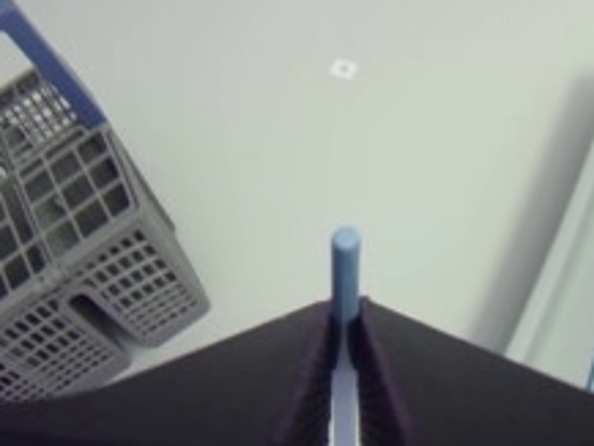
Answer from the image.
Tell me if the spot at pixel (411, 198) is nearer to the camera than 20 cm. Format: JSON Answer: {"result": false}
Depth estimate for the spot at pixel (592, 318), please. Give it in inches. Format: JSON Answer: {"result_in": 13.0}
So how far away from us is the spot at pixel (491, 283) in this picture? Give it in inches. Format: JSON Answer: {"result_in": 14.0}
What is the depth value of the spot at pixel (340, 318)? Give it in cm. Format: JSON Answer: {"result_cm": 10.1}
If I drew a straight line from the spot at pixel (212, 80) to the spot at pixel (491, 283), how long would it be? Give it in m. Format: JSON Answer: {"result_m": 0.270}
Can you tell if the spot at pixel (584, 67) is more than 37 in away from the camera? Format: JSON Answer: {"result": false}
